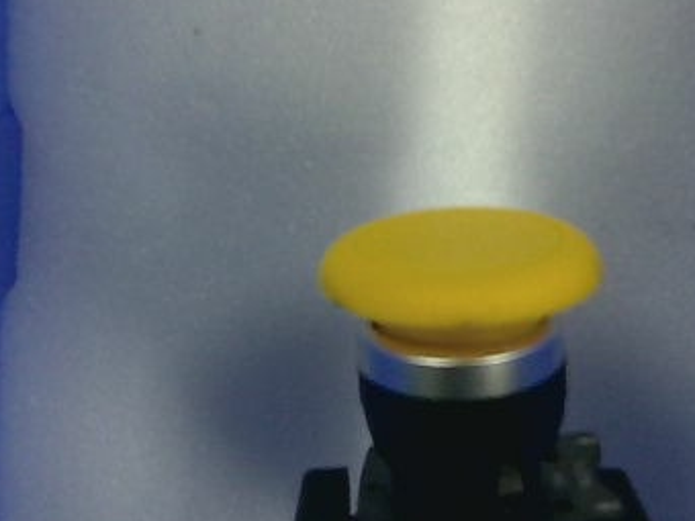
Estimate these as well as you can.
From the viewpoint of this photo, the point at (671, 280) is 0.18 metres away.
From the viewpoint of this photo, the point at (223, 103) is 0.18 metres away.
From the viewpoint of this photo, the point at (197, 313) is 0.19 metres away.
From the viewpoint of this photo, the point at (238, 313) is 0.19 metres away.
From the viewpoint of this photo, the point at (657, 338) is 0.18 metres away.
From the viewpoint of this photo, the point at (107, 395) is 0.19 metres away.
